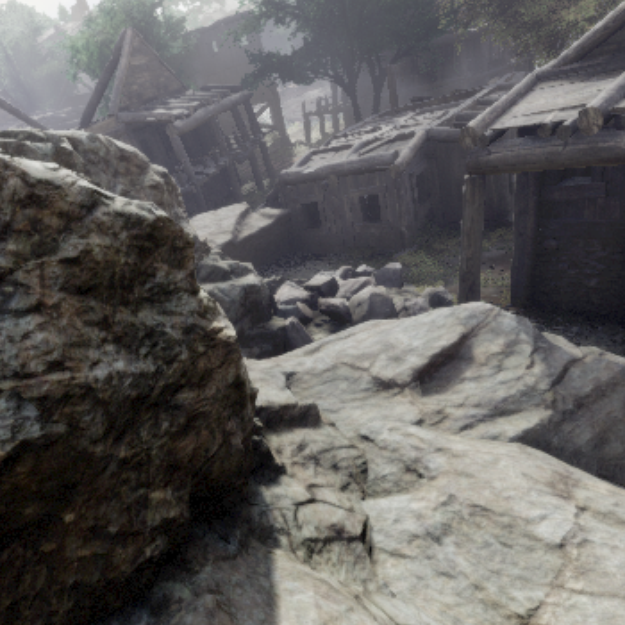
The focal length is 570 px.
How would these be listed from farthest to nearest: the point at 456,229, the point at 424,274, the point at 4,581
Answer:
the point at 456,229
the point at 424,274
the point at 4,581

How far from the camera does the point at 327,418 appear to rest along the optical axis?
8859mm

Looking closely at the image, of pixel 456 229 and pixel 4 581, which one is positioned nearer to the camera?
pixel 4 581

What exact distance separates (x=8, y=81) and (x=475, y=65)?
140 ft

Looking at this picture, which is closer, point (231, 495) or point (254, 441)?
point (231, 495)

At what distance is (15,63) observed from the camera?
6058cm

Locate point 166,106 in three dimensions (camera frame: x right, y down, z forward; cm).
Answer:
(-668, -902, 2693)

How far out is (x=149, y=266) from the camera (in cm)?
471

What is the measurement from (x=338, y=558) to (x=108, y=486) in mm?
2874

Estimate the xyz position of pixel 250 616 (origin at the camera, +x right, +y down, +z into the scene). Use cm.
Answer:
(-46, 233, 403)

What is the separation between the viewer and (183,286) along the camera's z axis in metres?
5.00

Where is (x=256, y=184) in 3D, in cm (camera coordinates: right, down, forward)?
(-343, -707, 3447)

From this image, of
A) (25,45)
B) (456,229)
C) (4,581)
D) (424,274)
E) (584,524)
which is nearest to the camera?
(4,581)

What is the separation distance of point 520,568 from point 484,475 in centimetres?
136

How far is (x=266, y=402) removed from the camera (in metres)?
7.95

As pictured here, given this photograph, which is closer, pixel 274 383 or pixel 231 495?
pixel 231 495

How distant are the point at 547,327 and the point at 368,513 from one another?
8.39 metres

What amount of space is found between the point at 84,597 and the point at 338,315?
1071 cm

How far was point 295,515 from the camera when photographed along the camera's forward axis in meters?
6.00

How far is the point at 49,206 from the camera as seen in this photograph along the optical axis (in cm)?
410

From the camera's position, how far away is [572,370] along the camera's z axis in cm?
987

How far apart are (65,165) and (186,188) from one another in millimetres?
15149

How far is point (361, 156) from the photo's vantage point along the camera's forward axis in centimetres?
1990
